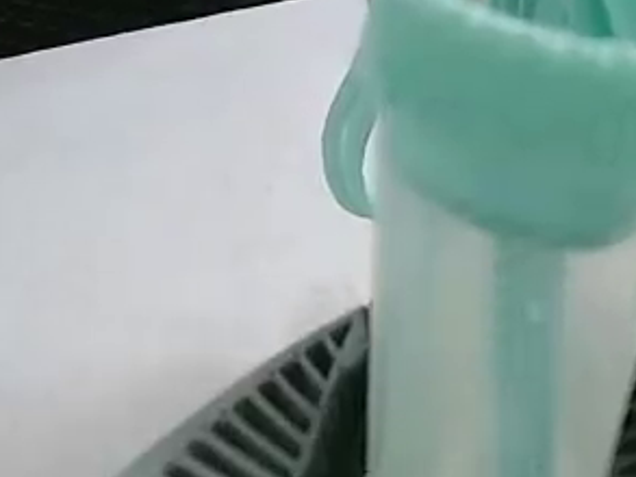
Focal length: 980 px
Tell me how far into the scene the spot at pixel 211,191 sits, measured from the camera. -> I'd estimate 0.387 meters.
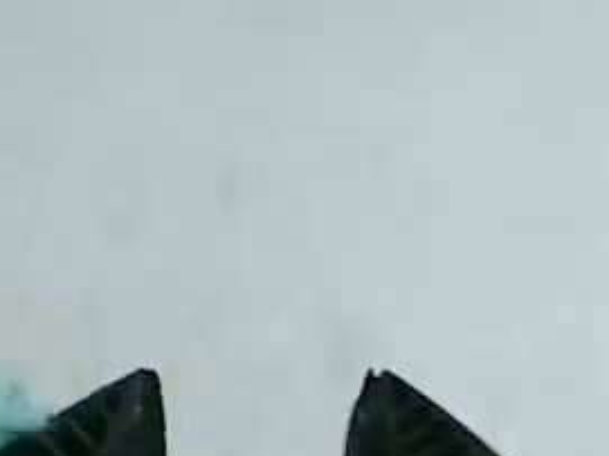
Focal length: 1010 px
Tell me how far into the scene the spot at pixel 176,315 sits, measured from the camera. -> I'd estimate 0.296 meters.
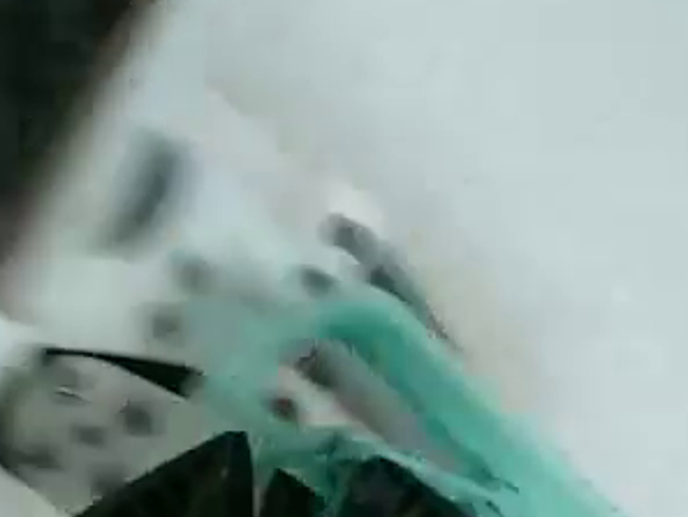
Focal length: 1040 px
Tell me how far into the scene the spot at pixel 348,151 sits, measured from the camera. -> I'd estimate 0.366 meters.
